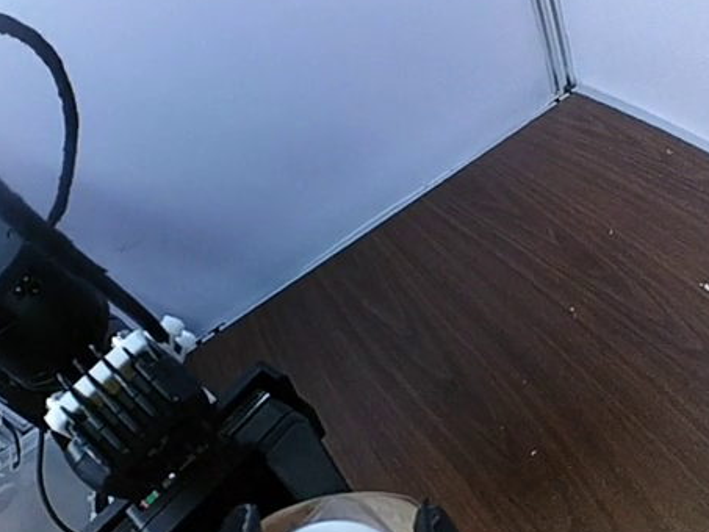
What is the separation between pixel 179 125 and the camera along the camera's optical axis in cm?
55.6

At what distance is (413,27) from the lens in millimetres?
626

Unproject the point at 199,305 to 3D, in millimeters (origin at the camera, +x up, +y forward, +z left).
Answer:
(-53, 681, 204)

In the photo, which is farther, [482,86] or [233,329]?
[482,86]

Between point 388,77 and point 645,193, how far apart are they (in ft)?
1.135

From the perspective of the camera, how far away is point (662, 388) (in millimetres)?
401

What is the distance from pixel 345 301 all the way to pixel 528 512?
32.2 centimetres

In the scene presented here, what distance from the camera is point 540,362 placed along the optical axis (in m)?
0.470

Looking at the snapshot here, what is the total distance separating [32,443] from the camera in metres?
0.641

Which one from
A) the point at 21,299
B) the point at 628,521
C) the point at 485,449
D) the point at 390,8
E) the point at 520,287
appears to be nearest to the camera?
the point at 21,299

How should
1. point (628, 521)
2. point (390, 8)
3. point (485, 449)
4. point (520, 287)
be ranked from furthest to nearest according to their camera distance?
point (390, 8), point (520, 287), point (485, 449), point (628, 521)

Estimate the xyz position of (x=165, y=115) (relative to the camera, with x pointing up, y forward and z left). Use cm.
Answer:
(16.6, 54.3, 20.7)

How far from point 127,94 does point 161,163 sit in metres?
0.091

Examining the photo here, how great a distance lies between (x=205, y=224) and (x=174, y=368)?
0.520 meters

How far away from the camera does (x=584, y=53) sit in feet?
2.266

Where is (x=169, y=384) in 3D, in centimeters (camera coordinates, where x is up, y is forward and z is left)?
(-3.1, 13.0, 4.8)

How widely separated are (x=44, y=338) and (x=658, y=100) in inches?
28.61

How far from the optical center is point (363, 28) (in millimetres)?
597

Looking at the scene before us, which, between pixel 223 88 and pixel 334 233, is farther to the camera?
pixel 334 233

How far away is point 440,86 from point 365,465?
1.611 ft

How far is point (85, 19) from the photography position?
0.451m

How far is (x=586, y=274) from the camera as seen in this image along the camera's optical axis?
512mm

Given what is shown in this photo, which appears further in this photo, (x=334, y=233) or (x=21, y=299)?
(x=334, y=233)
